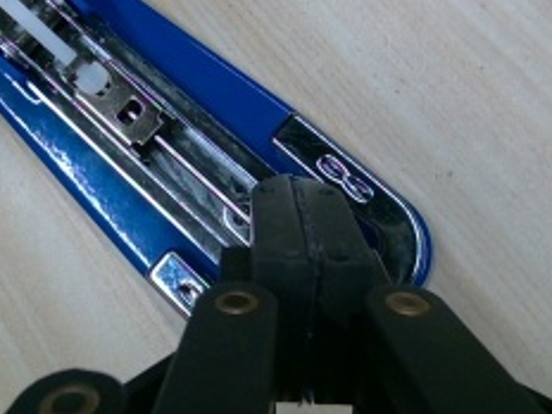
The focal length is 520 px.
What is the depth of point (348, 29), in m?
0.145
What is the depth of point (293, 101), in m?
0.144
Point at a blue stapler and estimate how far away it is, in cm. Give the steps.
Position in the image: (151, 124)
Opposite edges: (54, 171), (174, 27)
Size in the image = sqrt((174 - 54)^2 + (171 - 27)^2) = 187 px
True size ≈ 5.4 cm
Depth = focal length * true size / size in the image = 520 * 5.4 / 187 = 15.0 cm
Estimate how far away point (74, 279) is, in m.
0.144
